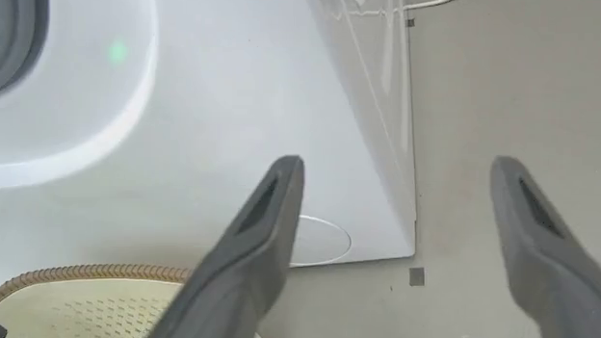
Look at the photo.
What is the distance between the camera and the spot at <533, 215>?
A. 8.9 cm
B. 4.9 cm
A.
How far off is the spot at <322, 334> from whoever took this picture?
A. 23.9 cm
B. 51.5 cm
B.
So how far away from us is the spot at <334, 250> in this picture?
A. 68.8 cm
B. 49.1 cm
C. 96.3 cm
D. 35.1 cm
B.
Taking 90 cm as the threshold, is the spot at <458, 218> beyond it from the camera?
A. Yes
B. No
B.
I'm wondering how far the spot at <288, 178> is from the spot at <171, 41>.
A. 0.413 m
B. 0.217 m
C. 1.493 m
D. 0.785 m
B.
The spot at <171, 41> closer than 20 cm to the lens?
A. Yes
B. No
B.
